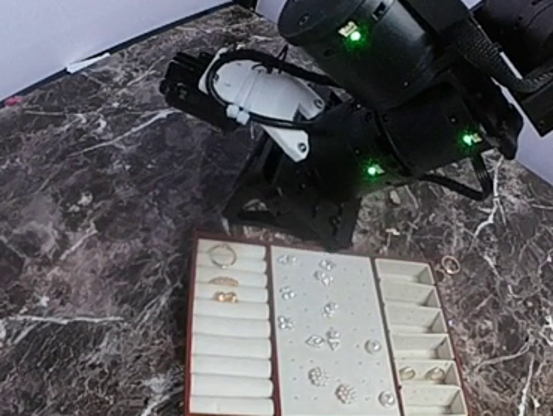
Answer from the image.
[INFO] less depth (the point at [233, 280] vs the point at [144, 30]): The point at [233, 280]
[INFO] the point at [148, 181] → the point at [260, 355] length: 20.5 cm
[INFO] foreground pick, the point at [531, 262] vs the point at [260, 355]: The point at [260, 355]
[INFO] the point at [84, 364] observed depth: 33.3 cm
[INFO] the point at [531, 262] to the point at [84, 364] dist: 46.1 cm
[INFO] estimated depth of the point at [148, 181]: 46.8 cm
[INFO] the point at [508, 294] depth value: 47.6 cm
